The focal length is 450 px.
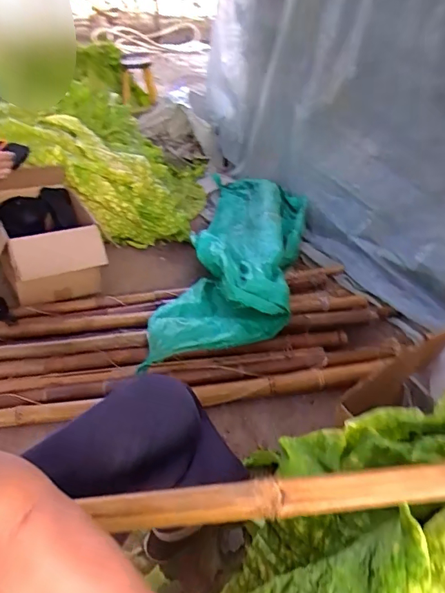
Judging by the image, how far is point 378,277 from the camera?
1454mm

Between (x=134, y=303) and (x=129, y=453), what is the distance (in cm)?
91.5

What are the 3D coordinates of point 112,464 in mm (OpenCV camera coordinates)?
(-118, 180, 486)

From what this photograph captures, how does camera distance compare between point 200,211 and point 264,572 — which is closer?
point 264,572

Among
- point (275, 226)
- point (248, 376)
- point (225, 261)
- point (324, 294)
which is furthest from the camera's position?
point (275, 226)

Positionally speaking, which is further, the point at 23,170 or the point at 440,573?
the point at 23,170

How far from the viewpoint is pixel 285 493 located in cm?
44.3

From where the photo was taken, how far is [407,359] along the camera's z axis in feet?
3.411

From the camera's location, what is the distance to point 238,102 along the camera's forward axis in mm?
1948

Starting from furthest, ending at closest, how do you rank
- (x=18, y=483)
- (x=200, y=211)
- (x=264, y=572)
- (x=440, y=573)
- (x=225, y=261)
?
(x=200, y=211) → (x=225, y=261) → (x=264, y=572) → (x=440, y=573) → (x=18, y=483)

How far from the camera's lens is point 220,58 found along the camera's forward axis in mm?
1994

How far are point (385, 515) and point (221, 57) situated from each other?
1935 mm

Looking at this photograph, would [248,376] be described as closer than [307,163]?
Yes

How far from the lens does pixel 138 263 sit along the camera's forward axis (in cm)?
159.1

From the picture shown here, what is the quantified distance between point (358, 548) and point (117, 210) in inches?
50.49

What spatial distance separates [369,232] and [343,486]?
1192mm

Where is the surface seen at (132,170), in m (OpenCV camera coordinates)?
(-0.315, -0.442, 1.593)

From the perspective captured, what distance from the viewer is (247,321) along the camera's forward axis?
118.4cm

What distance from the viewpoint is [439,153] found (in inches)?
52.62

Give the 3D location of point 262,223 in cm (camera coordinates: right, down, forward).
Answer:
(14.5, -26.2, 163.9)

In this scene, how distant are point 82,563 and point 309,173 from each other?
159.4 cm

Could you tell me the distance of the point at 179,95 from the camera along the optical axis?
2061 mm

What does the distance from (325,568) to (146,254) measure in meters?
1.237
